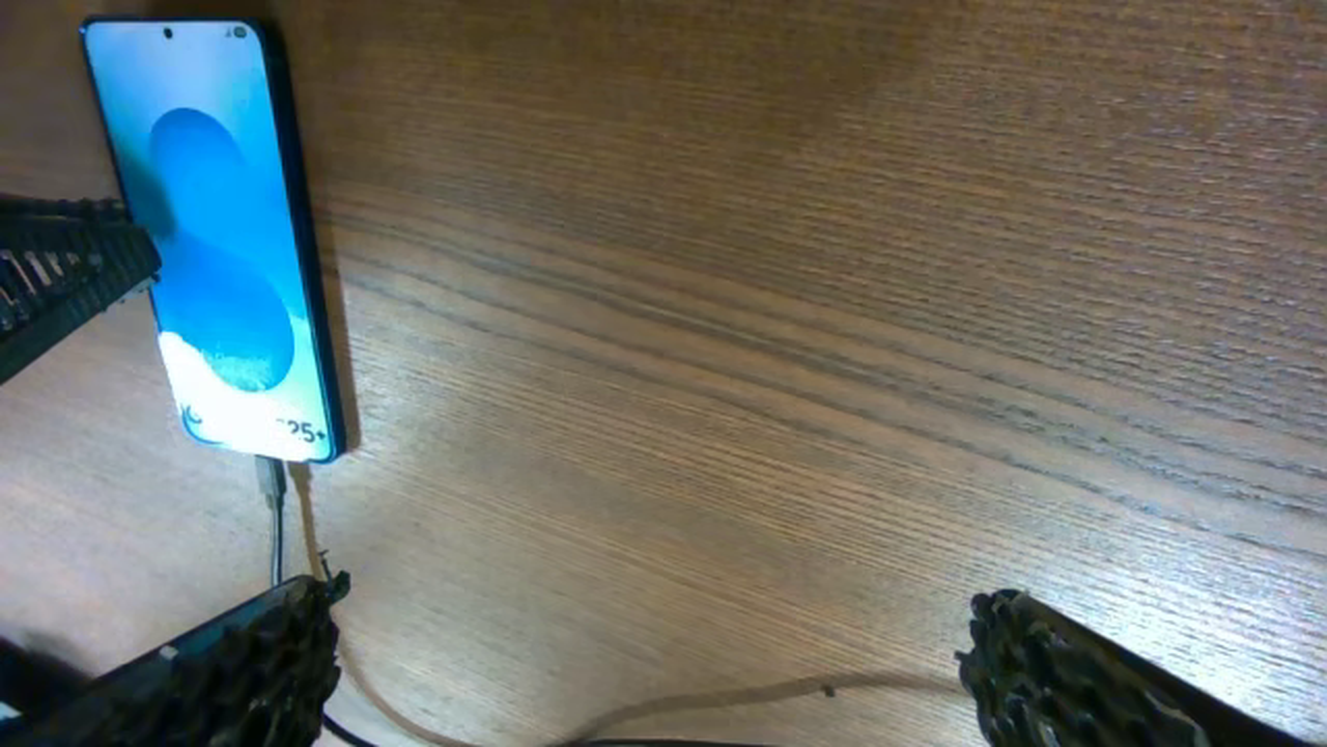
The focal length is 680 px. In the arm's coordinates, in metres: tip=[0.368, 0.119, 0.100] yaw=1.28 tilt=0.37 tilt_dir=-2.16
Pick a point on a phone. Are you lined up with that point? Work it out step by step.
Phone: at (191, 84)
Going straight down, the gripper lands at: (793, 381)
Gap right in the picture ~ -0.208 m
Gap up in the picture ~ 0.083 m
Picture right, in the arm's axes = (cos(yaw), sin(yaw)) = (cos(1.28), sin(1.28)) = (0.287, 0.958)
Picture up, in the arm's axes = (-sin(yaw), cos(yaw)) = (-0.958, 0.287)
Move = gap right * picture right + gap up * picture up = -0.208 * (0.287, 0.958) + 0.083 * (-0.958, 0.287) = (-0.139, -0.175) m
Target = tip + move = (0.368, 0.119) + (-0.139, -0.175) = (0.229, -0.056) m
Length of the move = sqrt((-0.139)**2 + (-0.175)**2) = 0.223 m
Lined up (within 0.02 m)? 0.223 >= 0.02, so no
